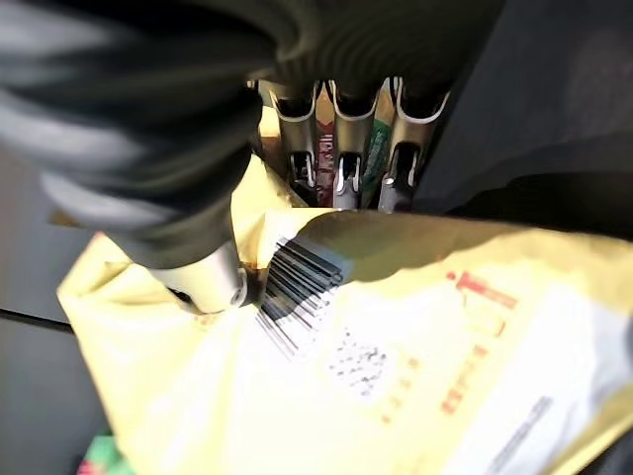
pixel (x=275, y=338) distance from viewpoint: 4in
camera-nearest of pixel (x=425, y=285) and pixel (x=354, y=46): Pixel (x=354, y=46)
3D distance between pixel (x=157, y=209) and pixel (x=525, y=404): 4in
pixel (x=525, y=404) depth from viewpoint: 3in
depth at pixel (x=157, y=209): 2in
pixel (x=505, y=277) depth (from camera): 3in
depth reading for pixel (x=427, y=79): 3in
